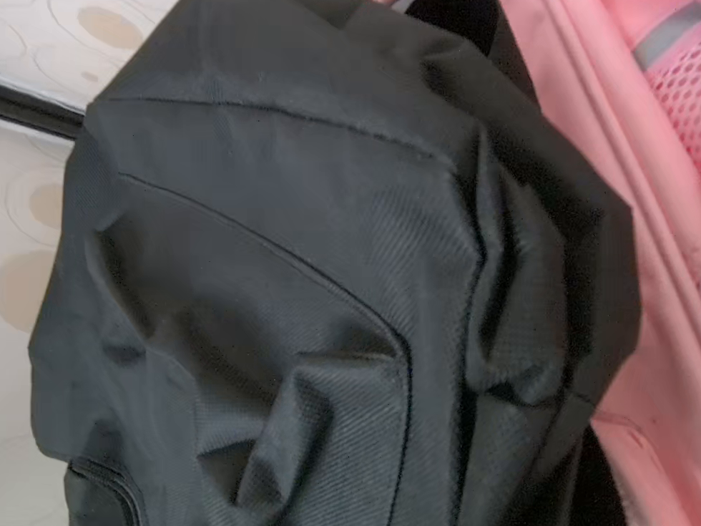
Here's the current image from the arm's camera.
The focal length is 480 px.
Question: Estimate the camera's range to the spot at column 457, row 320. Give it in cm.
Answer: It's 9.1 cm away.

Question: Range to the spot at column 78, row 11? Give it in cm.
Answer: Approximately 59.4 cm.

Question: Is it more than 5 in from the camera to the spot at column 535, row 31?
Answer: yes

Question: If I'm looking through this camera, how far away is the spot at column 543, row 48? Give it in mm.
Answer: I'd say 156 mm.

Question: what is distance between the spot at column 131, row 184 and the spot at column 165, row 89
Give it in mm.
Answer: 51 mm

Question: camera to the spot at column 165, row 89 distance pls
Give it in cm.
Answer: Roughly 18.7 cm.

